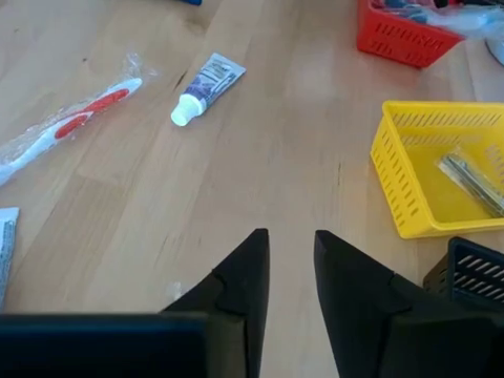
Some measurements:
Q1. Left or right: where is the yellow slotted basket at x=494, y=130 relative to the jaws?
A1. Right.

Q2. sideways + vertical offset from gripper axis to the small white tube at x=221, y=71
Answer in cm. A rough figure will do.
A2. Left by 5 cm, then up by 5 cm.

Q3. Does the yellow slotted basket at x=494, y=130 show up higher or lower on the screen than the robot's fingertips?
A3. Higher.

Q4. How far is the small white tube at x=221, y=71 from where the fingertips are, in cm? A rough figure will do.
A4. Around 26 cm.

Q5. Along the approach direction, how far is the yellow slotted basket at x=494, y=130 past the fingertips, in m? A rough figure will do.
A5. Around 0.23 m.

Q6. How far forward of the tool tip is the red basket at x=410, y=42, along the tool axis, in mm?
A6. Around 311 mm.

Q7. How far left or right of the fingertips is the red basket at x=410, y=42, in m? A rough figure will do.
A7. Right by 0.15 m.

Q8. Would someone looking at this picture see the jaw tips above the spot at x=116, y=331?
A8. Yes.

